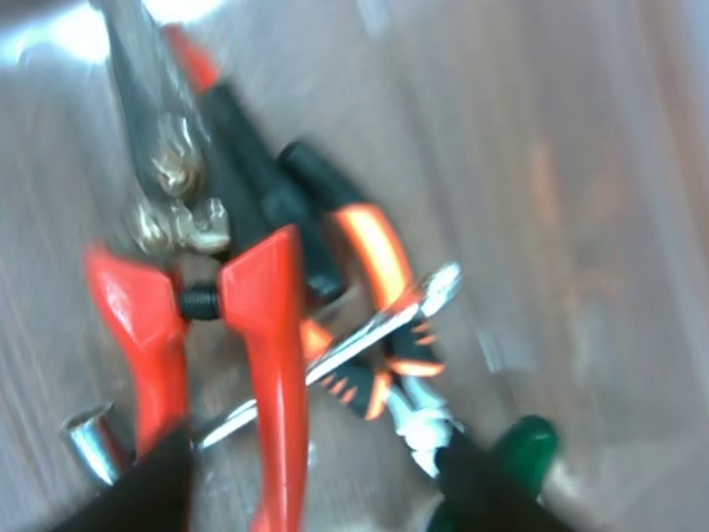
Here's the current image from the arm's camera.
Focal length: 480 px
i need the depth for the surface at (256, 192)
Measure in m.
I'd estimate 0.145m.
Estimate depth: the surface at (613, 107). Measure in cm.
The depth is 20.1cm.
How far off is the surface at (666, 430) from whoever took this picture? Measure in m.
Around 0.217m.
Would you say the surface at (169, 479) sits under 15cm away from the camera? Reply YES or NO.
YES
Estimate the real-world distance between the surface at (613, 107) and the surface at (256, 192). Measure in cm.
Close to 15.2cm.
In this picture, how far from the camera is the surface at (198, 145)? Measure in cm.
About 14.6cm.
